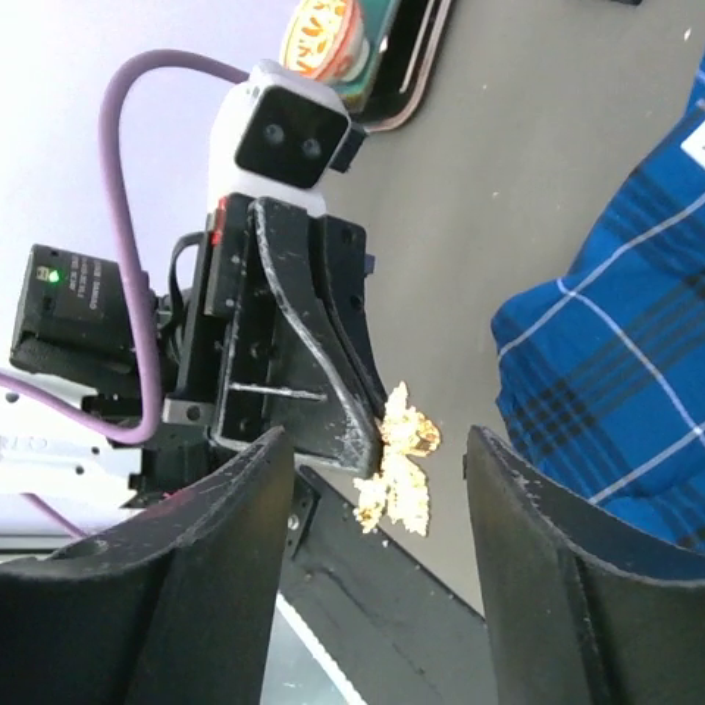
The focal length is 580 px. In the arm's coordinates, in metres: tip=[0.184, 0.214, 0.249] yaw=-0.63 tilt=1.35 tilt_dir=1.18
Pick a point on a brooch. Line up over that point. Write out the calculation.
Brooch: pixel (401, 456)
Where the gripper would land: (429, 447)
Gap right in the image ~ -0.012 m
Gap up in the image ~ 0.000 m
Image right, in the arm's axes = (cos(yaw), sin(yaw)) = (cos(-0.63), sin(-0.63)) = (0.808, -0.589)
Image up, in the arm's axes = (-sin(yaw), cos(yaw)) = (0.589, 0.808)
Move = gap right * image right + gap up * image up = -0.012 * (0.808, -0.589) + 0.000 * (0.589, 0.808) = (-0.010, 0.007) m
Target = tip + move = (0.184, 0.214) + (-0.010, 0.007) = (0.174, 0.221) m
Length of the move = sqrt((-0.010)**2 + 0.007**2) = 0.012 m
Lined up already (within 0.02 m)? 0.012 < 0.02, so yes
